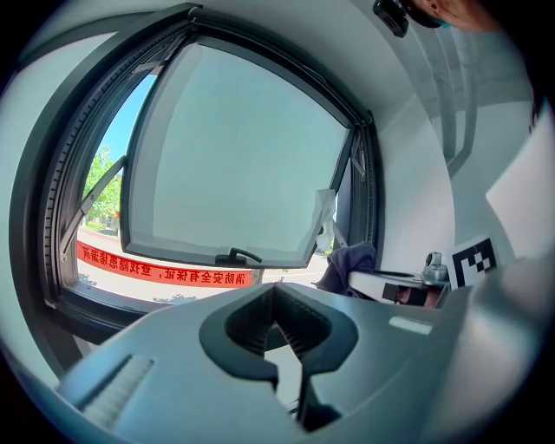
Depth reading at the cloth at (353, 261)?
approximately 166 mm

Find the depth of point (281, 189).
approximately 501 mm

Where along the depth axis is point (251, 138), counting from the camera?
approximately 397 mm

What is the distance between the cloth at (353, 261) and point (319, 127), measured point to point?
approximately 573 mm

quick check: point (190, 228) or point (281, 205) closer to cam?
point (190, 228)

